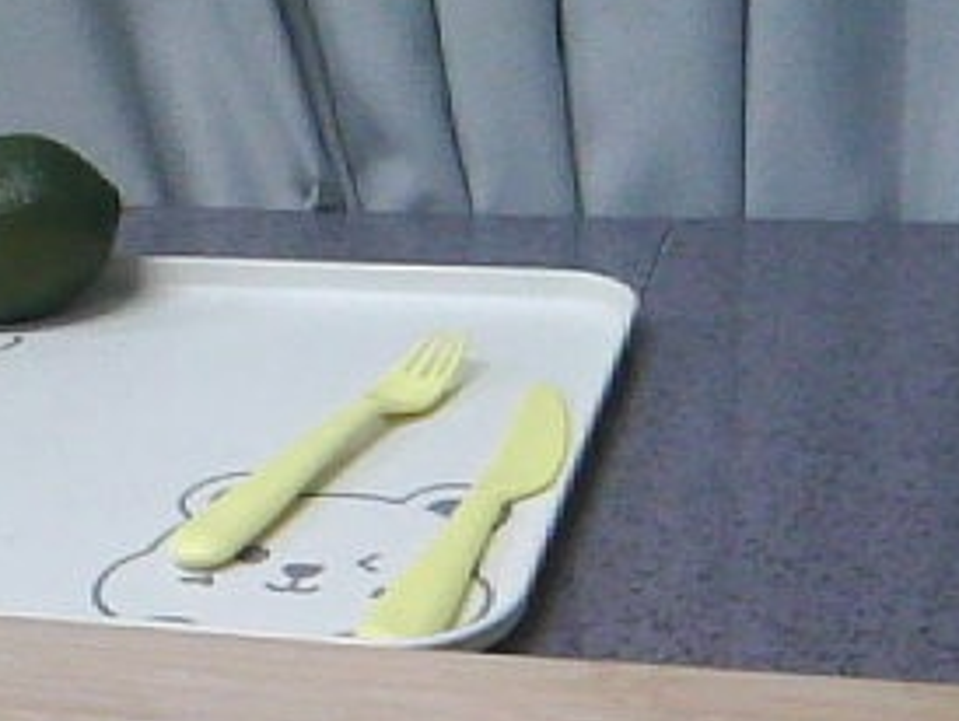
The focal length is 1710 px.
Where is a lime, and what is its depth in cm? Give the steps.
Position in the image: (5, 232)
Opposite edges: (8, 134), (8, 320)
Size in pixels = 320 - 134 = 186 px
True size ~ 6.8 cm
Distance from the camera = focal length * true size / size in pixels = 1710 * 6.8 / 186 = 62.5 cm
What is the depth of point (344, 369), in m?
0.613
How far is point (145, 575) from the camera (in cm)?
49.4
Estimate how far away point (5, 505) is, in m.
0.538
